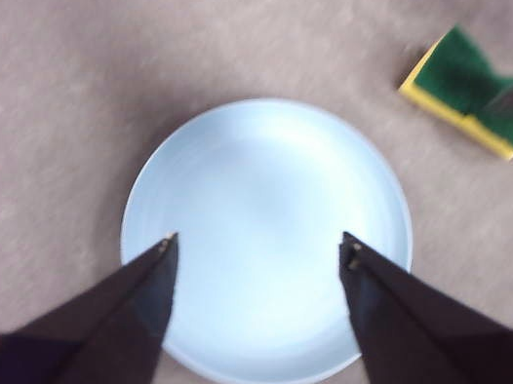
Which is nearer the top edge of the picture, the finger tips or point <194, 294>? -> the finger tips
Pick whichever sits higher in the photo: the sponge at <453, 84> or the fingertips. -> the sponge at <453, 84>
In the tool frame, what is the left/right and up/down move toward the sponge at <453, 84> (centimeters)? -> 15.7 right, 0.2 up
